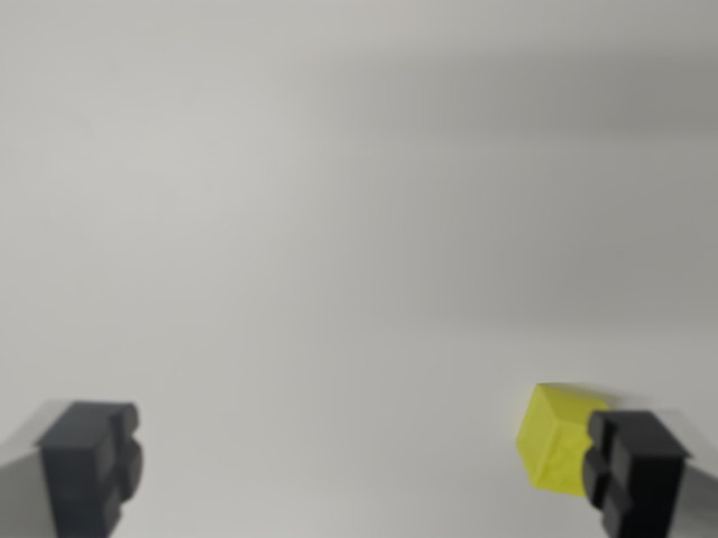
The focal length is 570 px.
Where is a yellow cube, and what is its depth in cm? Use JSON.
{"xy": [552, 443], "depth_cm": 39.0}
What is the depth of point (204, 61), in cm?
37.9
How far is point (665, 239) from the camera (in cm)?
40.0
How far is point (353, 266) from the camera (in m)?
0.414
